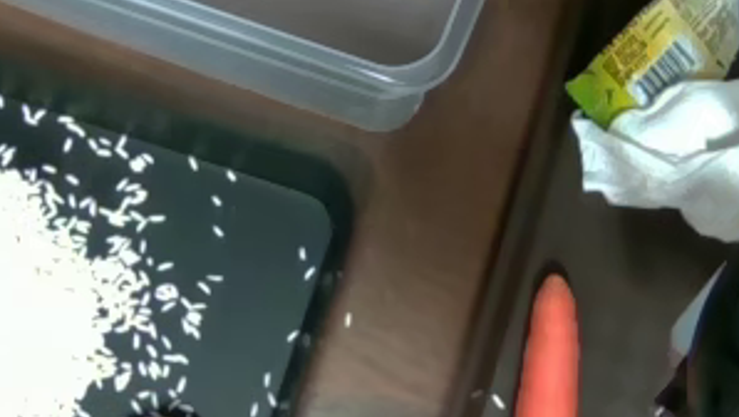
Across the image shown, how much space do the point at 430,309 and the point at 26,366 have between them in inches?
6.94

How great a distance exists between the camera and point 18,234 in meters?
0.353

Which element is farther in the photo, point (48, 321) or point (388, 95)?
point (48, 321)

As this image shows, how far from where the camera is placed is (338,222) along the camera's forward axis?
1.166 ft

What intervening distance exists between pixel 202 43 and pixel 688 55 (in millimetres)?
199

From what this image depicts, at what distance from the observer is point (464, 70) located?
37.2 centimetres

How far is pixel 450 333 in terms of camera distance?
0.349 metres

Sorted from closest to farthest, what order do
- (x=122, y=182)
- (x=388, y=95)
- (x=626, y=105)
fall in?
(x=388, y=95) < (x=626, y=105) < (x=122, y=182)

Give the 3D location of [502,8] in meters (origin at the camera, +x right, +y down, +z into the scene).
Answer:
(0.061, -0.093, 0.377)

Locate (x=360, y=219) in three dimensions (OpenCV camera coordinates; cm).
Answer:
(-0.4, 0.5, 35.8)

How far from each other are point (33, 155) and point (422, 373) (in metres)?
0.200

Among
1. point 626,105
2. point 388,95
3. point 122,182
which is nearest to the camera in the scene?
point 388,95

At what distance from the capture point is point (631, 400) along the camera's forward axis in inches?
13.51

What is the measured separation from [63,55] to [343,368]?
194 millimetres

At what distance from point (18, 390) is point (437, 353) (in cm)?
18.1

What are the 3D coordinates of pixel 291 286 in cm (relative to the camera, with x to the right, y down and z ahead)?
(-3.4, 3.4, 35.0)

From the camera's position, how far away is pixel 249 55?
30.8 centimetres

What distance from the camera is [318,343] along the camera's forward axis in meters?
0.348

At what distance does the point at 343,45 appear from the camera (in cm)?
36.9

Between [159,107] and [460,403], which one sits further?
[159,107]

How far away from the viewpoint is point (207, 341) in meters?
0.345

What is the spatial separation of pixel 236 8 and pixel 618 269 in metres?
0.209
